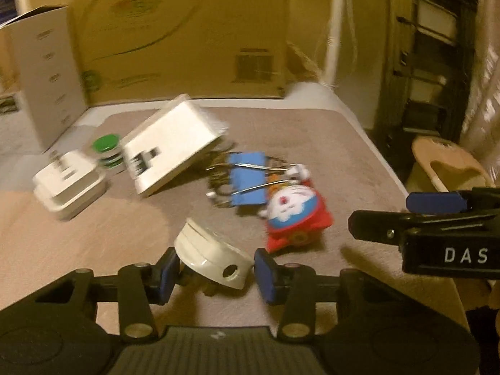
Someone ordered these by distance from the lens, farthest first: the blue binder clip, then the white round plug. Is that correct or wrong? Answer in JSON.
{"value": "correct"}
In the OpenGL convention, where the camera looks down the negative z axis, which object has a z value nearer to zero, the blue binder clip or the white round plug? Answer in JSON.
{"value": "the white round plug"}
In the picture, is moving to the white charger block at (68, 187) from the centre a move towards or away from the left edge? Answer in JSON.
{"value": "towards"}
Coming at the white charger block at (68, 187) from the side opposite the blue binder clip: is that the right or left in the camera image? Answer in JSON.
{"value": "left"}
